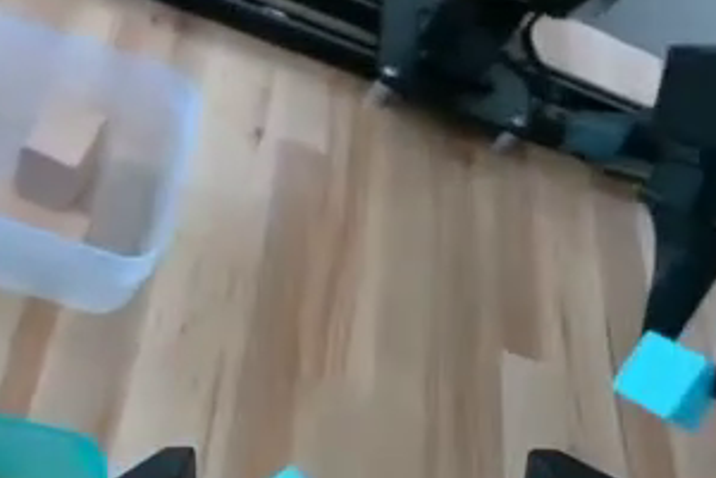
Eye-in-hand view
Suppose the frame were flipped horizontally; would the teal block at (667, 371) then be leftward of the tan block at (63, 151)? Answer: yes
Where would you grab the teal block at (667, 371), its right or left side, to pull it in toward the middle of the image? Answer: left
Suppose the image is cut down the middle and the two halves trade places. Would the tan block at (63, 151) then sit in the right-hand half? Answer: yes
